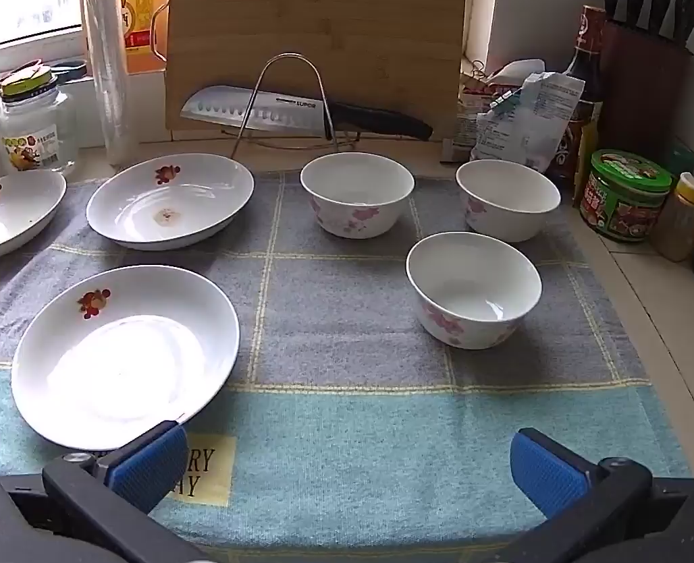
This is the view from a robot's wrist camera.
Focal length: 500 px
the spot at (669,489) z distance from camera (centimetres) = 7.6
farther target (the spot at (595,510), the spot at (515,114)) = spot at (515,114)
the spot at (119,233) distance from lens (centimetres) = 48.1
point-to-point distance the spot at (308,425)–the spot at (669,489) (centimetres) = 27.8
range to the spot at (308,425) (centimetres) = 33.3
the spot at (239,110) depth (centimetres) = 56.2
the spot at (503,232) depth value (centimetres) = 48.4
